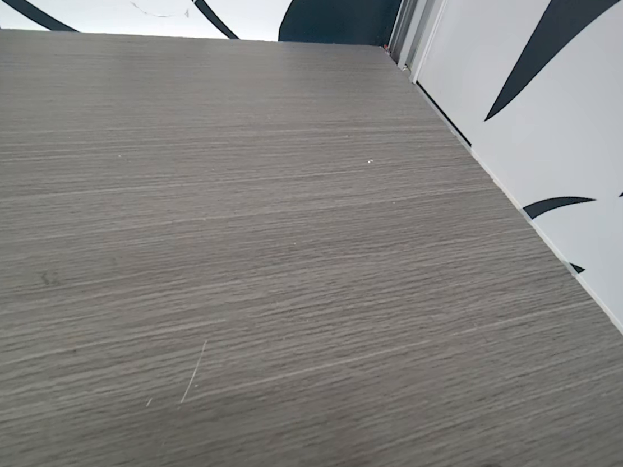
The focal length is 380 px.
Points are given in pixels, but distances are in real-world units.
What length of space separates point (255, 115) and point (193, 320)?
18.5 centimetres

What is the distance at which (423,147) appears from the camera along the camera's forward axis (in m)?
0.329

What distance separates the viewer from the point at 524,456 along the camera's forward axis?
0.528 feet

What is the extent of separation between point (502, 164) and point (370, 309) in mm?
245

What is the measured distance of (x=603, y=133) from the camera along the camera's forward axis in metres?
0.293

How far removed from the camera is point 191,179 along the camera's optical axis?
0.244 metres

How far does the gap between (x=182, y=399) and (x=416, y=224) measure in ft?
0.581

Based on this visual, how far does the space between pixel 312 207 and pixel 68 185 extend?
14.7 cm

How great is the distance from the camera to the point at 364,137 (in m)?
0.321

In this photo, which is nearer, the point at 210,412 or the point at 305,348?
the point at 210,412

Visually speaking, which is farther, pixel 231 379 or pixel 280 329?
pixel 280 329

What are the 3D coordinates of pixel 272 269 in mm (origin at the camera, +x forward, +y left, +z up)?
(206, 22, -20)

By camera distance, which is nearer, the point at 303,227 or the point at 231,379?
the point at 231,379

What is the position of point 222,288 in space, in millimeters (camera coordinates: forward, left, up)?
(192, 46, -27)

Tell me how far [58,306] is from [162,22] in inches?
12.24

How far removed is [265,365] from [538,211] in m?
0.287

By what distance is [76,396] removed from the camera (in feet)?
0.472

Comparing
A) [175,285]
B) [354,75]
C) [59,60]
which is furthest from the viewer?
[354,75]

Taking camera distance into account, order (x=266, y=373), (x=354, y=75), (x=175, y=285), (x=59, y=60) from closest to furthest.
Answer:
1. (x=266, y=373)
2. (x=175, y=285)
3. (x=59, y=60)
4. (x=354, y=75)

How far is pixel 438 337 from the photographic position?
0.645ft

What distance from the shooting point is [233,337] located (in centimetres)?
17.4

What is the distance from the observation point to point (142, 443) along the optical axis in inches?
5.38

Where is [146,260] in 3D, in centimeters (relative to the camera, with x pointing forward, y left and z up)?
(19.5, 8.7, -1.4)
